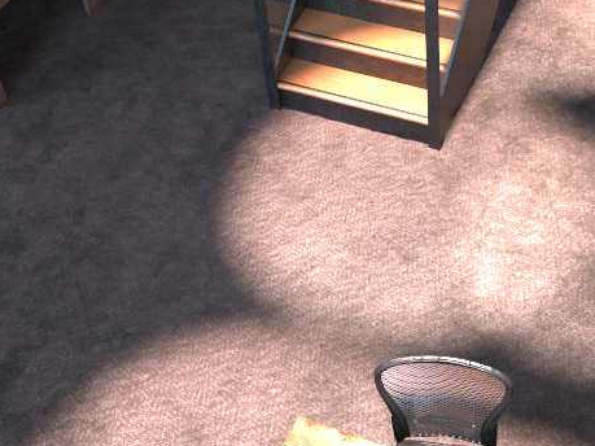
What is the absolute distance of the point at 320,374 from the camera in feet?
20.1

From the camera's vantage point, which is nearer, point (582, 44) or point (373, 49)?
point (373, 49)

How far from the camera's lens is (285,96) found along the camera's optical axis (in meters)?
7.54

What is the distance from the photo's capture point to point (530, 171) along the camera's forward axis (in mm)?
6977

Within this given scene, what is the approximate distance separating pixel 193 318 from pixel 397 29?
7.66 feet

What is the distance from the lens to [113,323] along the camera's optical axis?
651 cm

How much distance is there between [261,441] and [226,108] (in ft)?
8.54

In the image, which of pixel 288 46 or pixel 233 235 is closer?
pixel 233 235

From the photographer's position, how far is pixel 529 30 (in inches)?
312

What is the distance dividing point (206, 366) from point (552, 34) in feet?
11.4

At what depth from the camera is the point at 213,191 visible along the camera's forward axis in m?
7.14

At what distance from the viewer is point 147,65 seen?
806cm

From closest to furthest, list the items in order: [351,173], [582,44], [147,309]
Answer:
[147,309] < [351,173] < [582,44]

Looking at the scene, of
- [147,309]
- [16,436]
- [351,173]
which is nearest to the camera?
[16,436]

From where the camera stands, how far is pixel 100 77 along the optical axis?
8.03 metres

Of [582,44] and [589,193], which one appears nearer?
[589,193]

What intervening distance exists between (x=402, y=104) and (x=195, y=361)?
7.00ft

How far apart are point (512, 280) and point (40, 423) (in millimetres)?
2653

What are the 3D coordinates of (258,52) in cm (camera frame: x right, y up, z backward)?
(-27, 119, -803)

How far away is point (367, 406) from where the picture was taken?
19.5 ft

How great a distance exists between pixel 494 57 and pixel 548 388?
271cm

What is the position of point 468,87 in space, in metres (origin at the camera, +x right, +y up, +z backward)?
(1.13, 0.89, -7.51)

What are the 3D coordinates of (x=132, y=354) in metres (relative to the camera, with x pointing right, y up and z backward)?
(-0.89, -0.71, -6.35)
